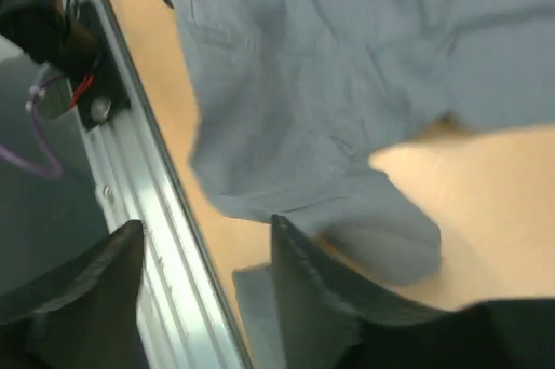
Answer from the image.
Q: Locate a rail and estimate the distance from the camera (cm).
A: (x=157, y=234), 44.7 centimetres
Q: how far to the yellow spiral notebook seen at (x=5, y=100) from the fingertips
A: Not in this picture.
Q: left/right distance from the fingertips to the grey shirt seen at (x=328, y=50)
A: Right 11.2 centimetres.
